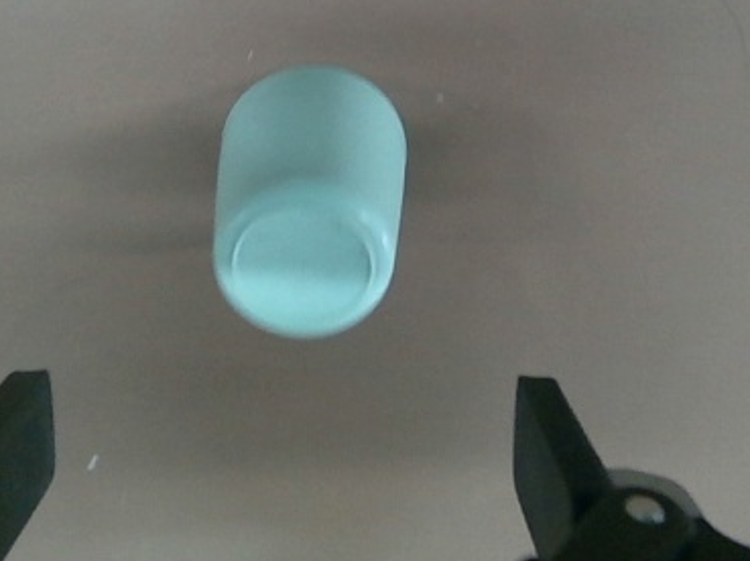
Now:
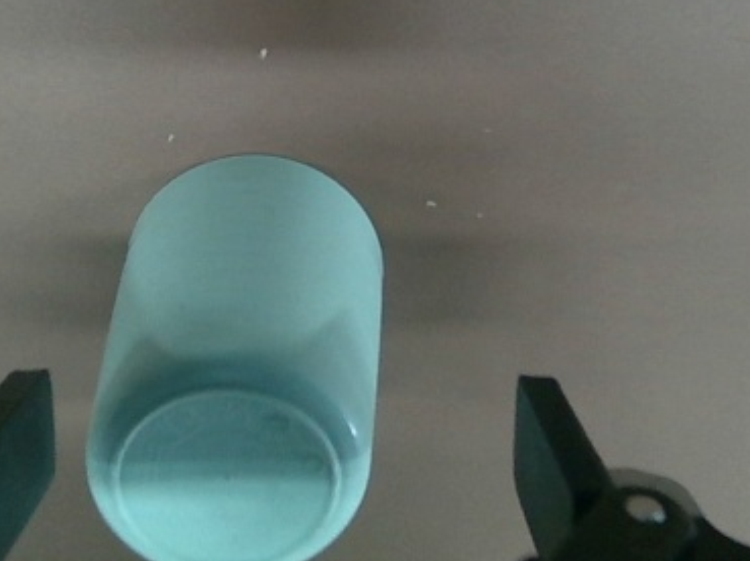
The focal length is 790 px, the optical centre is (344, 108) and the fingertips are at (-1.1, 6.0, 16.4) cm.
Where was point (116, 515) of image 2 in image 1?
[234, 288]
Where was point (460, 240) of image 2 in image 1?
[465, 129]
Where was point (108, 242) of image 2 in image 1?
[206, 135]
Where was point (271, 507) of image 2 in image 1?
[331, 285]
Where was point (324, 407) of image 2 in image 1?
[363, 220]
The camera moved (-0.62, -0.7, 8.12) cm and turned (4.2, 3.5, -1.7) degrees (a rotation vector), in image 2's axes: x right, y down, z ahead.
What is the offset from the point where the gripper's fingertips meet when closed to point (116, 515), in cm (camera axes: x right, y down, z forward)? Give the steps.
Same point in image 1: (234, 288)
Lens distortion: small
With the camera's turn undone = (234, 288) rotated by (-4.2, -3.5, 1.7) degrees = (175, 348)
Disparity in y = 348 - 515 = -167 px
Pixels from centre = 348 - 108 = 240 px
Depth = (focal length * move down - pixels from centre * move ahead) / disparity = (790 * (-0.7) - 240 * 8.12) / (-167) = (-553 - 1948.8) / (-167) = -2501.8 / (-167) = 15.0 cm
Right of the camera = (x - centre x) * depth / focal length = (116 - 344) * 15.0 / 790 = -4.3 cm
Down from the camera = (y - centre y) * depth / focal length = (515 - 108) * 15.0 / 790 = 7.7 cm
Offset = (right, down, depth) - fingertips = (-4.3, 7.7, 15.0) - (-1.1, 6.0, 16.4) = (-3.2, 1.7, -1.4) cm
Would the fingertips close on that exact spot? maybe
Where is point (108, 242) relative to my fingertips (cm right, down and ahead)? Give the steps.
Same point in image 1: (206, 135)
Lens distortion: small
With the camera's turn undone = (206, 135) rotated by (-4.2, -3.5, 1.7) degrees = (153, 189)
Disparity in y = 189 - 242 = -53 px
Pixels from centre = 189 - 108 = 81 px
Depth = (focal length * move down - pixels from centre * move ahead) / disparity = (790 * (-0.7) - 81 * 8.12) / (-53) = (-553 - 657.72) / (-53) = -1210.72 / (-53) = 22.8 cm
Right of the camera = (x - centre x) * depth / focal length = (108 - 344) * 22.8 / 790 = -6.8 cm
Down from the camera = (y - centre y) * depth / focal length = (242 - 108) * 22.8 / 790 = 3.9 cm
Offset = (right, down, depth) - fingertips = (-6.8, 3.9, 22.8) - (-1.1, 6.0, 16.4) = (-5.7, -2.1, 6.4) cm
Would the fingertips close on that exact spot? no
